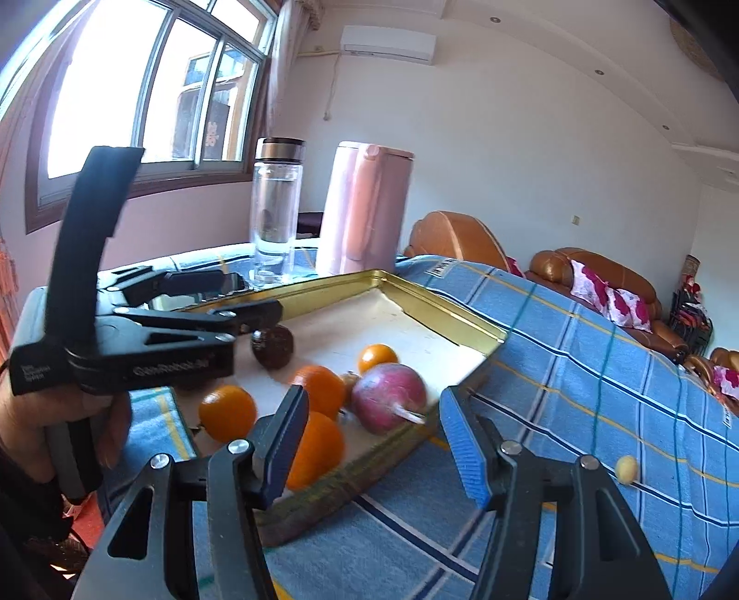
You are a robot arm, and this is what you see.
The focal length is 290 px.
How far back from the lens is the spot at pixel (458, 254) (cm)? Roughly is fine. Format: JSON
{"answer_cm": 123}
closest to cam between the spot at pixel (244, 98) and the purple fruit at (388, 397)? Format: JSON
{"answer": "purple fruit at (388, 397)"}
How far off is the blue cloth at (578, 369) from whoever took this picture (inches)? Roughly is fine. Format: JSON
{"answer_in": 12}
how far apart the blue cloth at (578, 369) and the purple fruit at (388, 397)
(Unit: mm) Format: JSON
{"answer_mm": 291}
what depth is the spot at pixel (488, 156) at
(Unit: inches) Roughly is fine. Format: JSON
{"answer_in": 80}
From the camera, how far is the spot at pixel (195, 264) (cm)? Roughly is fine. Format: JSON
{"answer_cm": 37}
